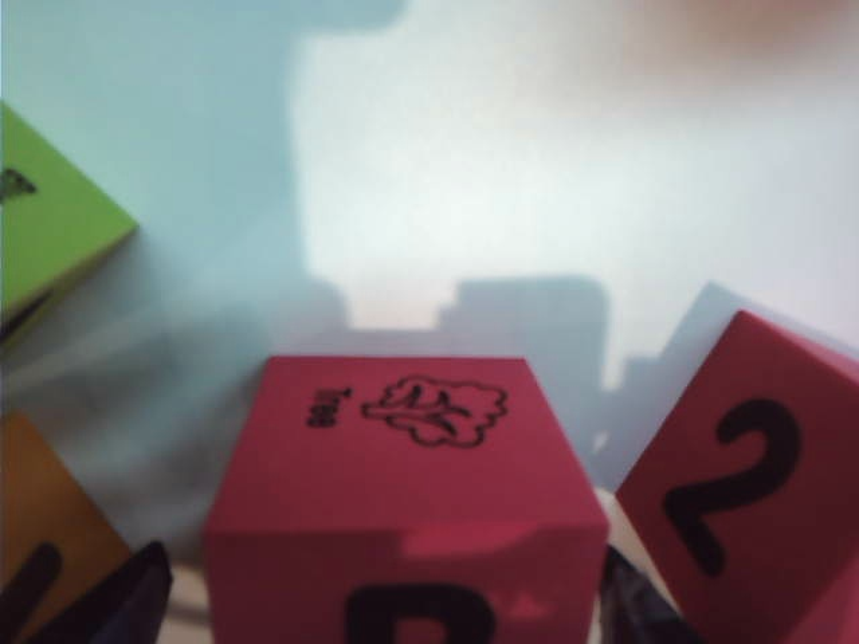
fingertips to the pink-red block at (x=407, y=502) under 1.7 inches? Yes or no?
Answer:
yes
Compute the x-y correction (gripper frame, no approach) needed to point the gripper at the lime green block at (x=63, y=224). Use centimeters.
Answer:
left by 4.4 centimeters and up by 4.9 centimeters
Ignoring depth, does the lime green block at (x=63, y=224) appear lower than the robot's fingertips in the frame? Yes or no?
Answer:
no
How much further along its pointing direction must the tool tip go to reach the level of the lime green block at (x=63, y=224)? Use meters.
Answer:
0.018 meters
